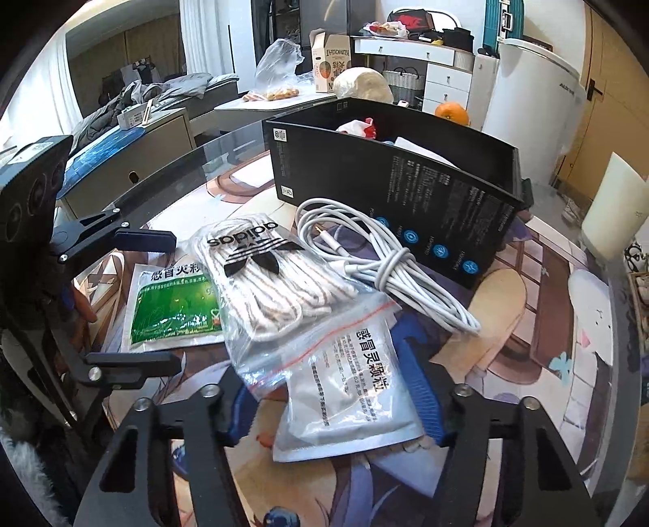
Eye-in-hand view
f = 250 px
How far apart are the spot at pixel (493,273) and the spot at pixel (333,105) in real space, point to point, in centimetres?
20.4
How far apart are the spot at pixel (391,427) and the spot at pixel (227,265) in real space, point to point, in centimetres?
10.8
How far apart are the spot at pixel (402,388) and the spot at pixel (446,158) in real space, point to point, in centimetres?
20.6
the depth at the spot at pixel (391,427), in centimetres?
8.7
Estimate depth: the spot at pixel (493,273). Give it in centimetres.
15.8
